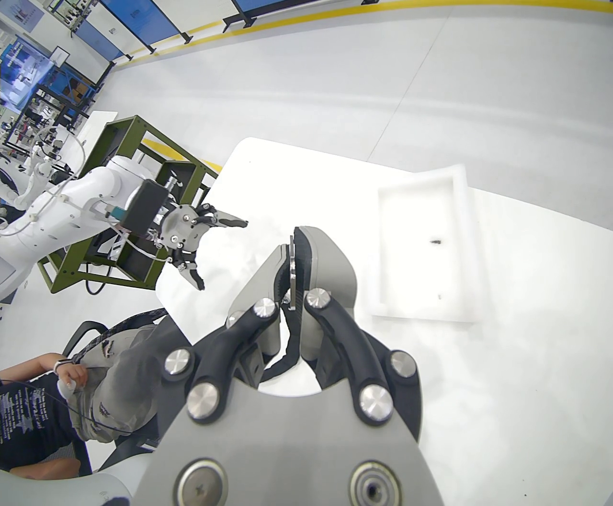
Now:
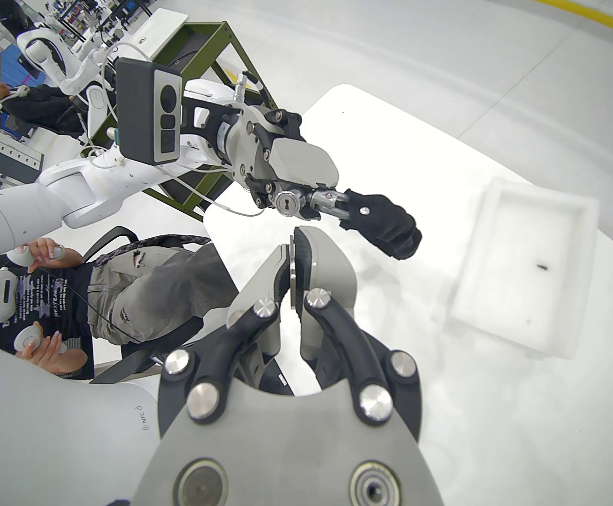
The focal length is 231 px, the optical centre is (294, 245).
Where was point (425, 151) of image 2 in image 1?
[319, 175]
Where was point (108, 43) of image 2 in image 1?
[50, 154]
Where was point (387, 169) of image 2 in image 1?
[294, 200]
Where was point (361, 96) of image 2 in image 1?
[261, 145]
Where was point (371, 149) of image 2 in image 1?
[278, 187]
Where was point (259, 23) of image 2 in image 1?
[187, 99]
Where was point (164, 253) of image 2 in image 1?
[132, 335]
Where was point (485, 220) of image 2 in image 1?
[377, 218]
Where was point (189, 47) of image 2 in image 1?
[115, 143]
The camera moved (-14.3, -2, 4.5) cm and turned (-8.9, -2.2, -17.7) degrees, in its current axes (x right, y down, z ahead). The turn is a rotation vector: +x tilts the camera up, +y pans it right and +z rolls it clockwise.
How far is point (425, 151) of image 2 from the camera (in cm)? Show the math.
In image 1: (319, 175)
Lens distortion: too large to triangulate
Depth ≈ 48.5 cm
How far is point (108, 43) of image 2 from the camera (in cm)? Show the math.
In image 1: (50, 154)
Lens distortion: too large to triangulate
Depth ≈ 150.0 cm
